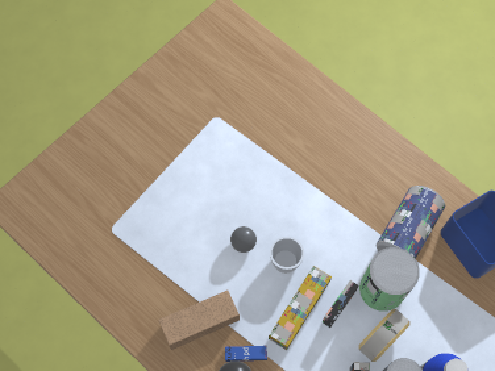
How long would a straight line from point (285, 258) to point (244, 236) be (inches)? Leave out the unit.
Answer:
3.2
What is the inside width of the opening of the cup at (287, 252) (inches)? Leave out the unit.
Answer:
1.9
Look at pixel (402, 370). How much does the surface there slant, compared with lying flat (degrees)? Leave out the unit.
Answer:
0
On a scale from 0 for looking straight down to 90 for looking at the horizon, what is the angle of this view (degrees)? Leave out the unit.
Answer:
24
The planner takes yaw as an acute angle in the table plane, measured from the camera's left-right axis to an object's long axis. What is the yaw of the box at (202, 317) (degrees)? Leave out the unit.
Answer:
24
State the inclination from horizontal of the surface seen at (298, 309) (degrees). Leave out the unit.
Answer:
0
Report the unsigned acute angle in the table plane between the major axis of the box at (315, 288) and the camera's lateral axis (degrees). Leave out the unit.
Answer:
57
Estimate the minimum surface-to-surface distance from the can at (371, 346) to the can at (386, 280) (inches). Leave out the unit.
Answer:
0.3
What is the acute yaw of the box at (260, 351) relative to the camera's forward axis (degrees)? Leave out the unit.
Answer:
88
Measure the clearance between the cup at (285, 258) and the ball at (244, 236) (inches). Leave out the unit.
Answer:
1.2
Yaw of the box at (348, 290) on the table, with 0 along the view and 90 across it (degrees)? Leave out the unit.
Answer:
36
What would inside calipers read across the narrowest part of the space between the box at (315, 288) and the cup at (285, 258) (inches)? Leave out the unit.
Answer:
0.7
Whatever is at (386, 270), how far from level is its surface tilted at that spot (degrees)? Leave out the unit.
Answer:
0
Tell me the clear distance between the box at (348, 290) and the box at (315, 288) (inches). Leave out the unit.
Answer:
0.9
